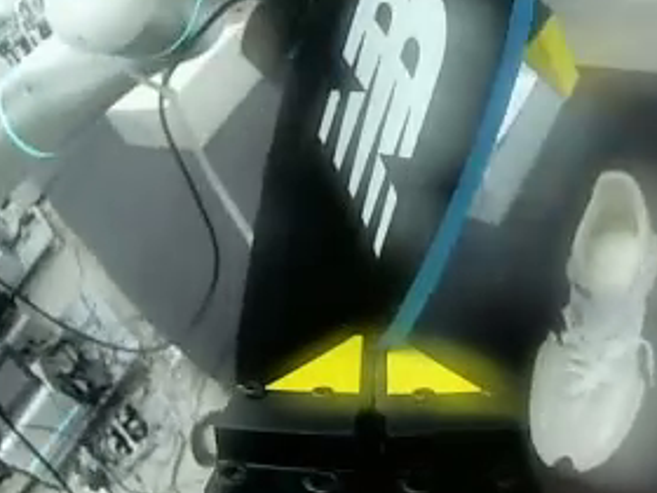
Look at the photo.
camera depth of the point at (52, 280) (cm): 277
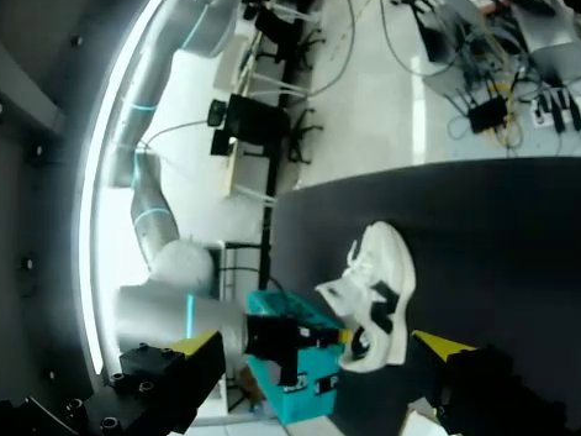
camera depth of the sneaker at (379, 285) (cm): 44
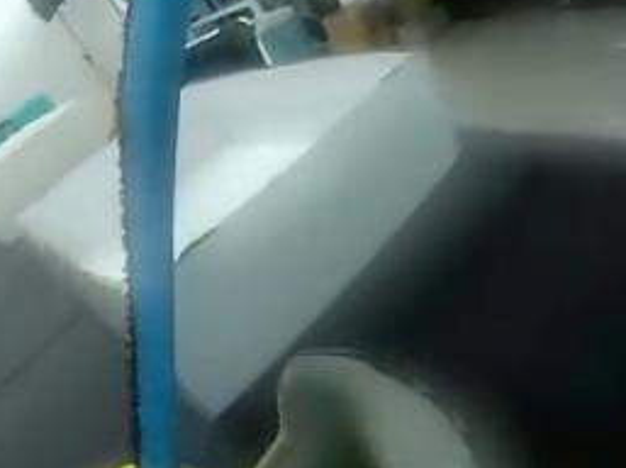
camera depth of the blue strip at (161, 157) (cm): 8
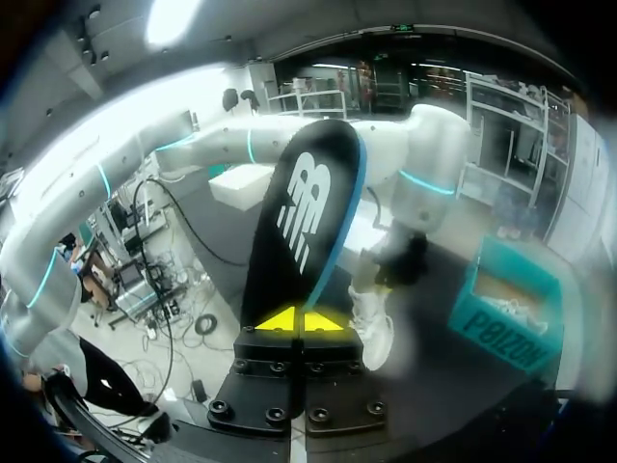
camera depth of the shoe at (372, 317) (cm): 38
